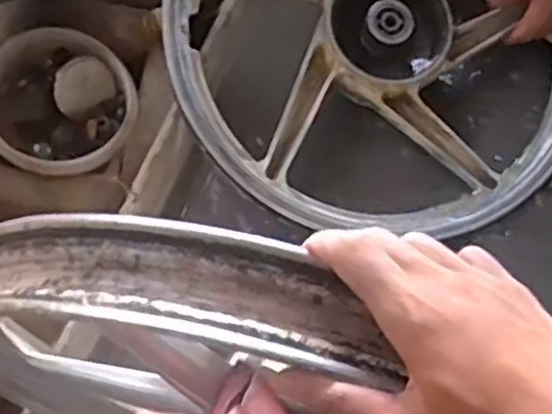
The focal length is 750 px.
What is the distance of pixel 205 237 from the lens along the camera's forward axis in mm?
333

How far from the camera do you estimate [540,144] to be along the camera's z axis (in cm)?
77.1

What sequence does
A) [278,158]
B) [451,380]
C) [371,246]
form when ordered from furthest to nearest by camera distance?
[278,158] → [371,246] → [451,380]

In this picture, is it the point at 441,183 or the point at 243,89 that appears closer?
the point at 441,183

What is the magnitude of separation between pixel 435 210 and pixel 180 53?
299 millimetres

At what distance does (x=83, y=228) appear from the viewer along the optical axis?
1.177 feet

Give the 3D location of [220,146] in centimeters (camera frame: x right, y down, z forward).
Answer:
(-5.4, -5.9, 75.3)

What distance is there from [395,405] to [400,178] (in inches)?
20.42

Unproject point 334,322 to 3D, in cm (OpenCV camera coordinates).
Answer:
(2.6, 5.1, 32.3)

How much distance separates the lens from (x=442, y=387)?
10.64 inches

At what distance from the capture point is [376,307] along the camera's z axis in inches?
11.43

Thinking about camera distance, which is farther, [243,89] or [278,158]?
[243,89]

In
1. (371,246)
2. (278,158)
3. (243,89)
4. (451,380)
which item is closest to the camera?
(451,380)

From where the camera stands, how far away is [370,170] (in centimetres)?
80.1

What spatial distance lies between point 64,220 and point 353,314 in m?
0.146

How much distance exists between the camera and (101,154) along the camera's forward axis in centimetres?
77.7

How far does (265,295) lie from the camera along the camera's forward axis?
0.327 m

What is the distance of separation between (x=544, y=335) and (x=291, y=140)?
506mm

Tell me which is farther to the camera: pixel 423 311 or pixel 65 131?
pixel 65 131

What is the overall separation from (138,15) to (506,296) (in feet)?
2.127

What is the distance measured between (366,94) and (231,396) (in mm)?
427

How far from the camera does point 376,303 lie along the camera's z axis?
29.1 centimetres

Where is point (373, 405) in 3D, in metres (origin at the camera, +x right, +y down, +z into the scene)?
(0.039, 0.079, 0.291)
